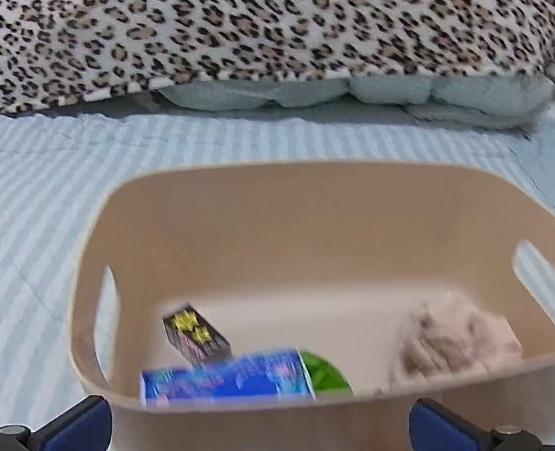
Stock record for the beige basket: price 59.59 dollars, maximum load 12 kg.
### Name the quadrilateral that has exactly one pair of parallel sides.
A trapezoid (trapezium in British English)

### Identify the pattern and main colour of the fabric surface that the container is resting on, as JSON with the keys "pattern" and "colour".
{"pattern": "striped", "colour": "light blue"}

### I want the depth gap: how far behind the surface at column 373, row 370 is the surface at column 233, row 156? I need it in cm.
28.3 centimeters

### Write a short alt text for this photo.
Beige basket holding a few small items

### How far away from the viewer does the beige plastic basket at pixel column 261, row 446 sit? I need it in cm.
17.1 centimeters

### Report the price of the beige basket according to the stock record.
The beige basket is priced at 59.59 dollars.

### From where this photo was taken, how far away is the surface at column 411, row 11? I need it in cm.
64.9 centimeters

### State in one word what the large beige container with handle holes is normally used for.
Storage

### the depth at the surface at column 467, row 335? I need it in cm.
26.0 centimeters

